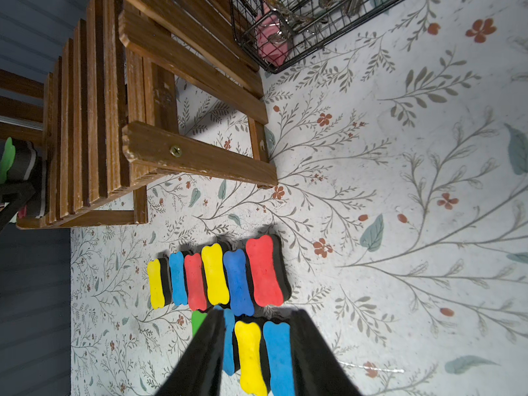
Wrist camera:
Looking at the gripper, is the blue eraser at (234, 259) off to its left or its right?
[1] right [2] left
[2]
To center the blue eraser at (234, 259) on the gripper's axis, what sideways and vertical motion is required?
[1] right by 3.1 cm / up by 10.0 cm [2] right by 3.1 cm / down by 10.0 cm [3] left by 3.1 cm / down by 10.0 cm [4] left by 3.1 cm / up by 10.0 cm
[3]
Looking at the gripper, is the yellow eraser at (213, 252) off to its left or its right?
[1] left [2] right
[1]
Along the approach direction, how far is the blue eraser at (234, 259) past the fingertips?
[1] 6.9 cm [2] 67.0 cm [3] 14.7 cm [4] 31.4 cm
[3]
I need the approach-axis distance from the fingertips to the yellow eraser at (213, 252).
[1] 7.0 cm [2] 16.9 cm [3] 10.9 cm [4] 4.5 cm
[2]
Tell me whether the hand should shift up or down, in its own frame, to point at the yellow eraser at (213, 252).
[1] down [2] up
[1]
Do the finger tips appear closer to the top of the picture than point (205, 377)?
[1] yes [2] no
[1]
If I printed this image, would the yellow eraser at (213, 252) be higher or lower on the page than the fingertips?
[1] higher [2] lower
[1]
